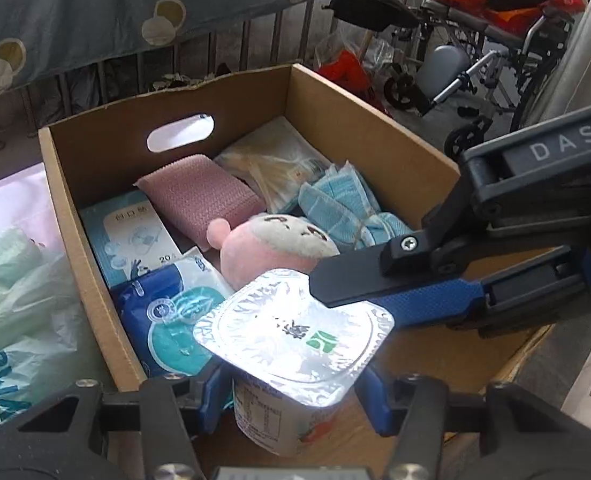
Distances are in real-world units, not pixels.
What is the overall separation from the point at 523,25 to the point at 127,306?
1.513 meters

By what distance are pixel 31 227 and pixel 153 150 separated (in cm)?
16.0

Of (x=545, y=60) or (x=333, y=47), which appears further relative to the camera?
(x=333, y=47)

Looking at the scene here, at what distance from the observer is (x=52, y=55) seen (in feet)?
3.406

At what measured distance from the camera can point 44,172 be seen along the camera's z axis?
1.376 ft

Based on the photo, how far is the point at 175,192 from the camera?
0.372 m

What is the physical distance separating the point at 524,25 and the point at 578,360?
3.718ft

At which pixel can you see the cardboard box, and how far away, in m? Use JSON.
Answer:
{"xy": [375, 125], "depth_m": 0.357}

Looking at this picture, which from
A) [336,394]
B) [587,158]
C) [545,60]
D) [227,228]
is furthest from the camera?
[545,60]

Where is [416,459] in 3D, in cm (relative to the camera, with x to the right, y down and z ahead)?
(2.2, 3.9, 6.2)

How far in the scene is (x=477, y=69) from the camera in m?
1.075

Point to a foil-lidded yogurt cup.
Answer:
(289, 344)

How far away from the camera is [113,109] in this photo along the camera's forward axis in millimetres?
337

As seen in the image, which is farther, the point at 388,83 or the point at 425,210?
the point at 388,83

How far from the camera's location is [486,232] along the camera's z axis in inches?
4.05

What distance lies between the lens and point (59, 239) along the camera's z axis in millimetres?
357

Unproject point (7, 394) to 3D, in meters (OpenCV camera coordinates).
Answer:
(-0.156, 0.080, 0.162)

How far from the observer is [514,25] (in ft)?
3.695

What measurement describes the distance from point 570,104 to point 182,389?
4.641 feet
